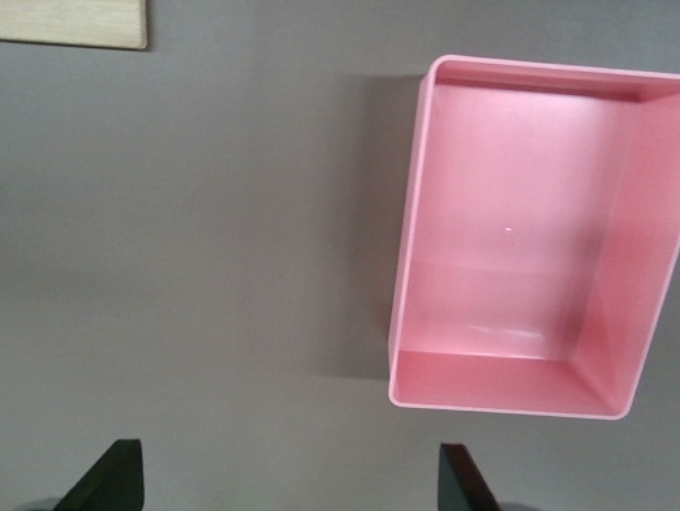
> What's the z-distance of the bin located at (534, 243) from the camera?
551 millimetres.
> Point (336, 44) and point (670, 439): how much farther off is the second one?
137 millimetres.
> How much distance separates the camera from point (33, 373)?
590 millimetres.
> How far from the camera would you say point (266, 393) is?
601 millimetres.
